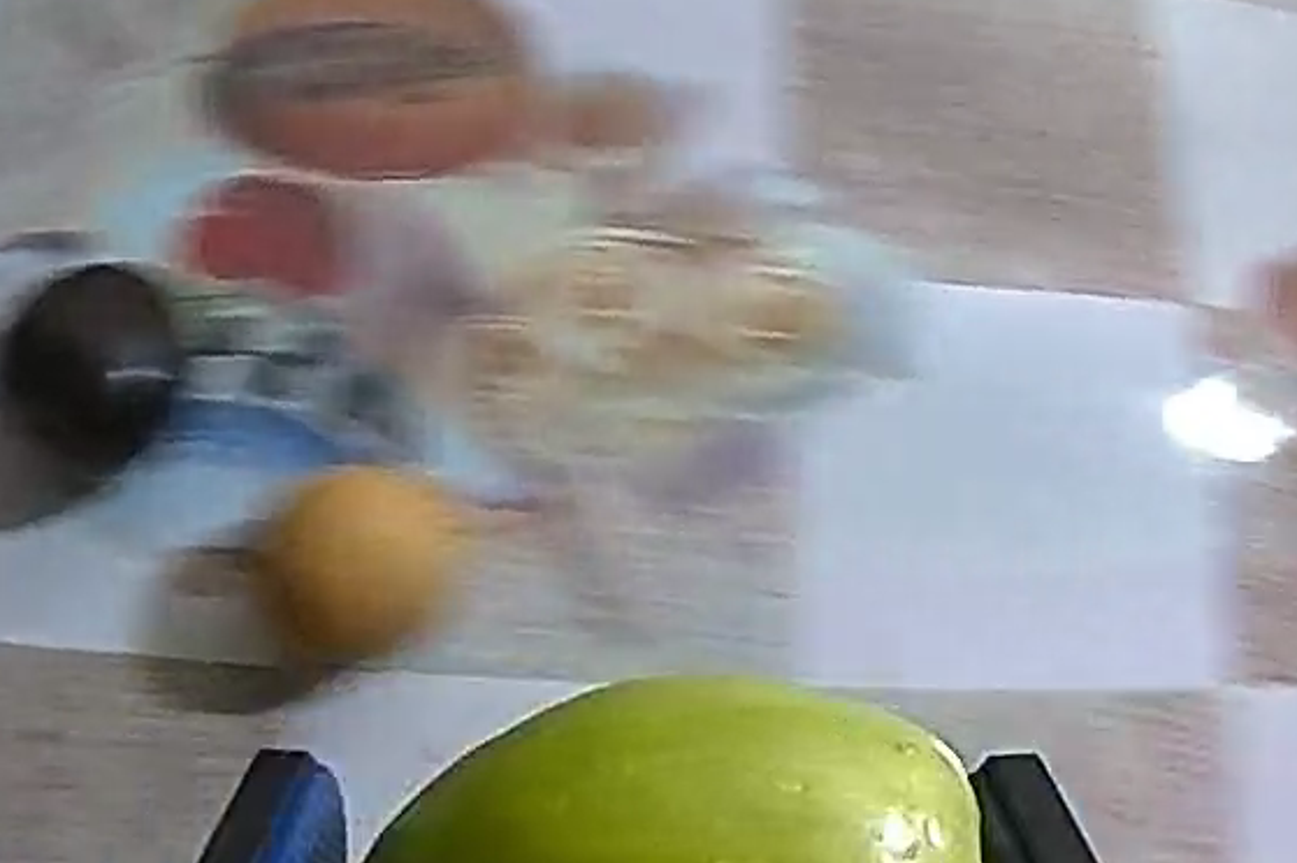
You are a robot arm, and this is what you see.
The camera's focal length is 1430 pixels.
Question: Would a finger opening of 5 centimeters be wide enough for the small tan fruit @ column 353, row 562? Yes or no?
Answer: yes

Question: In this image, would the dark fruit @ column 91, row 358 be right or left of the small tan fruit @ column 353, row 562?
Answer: left

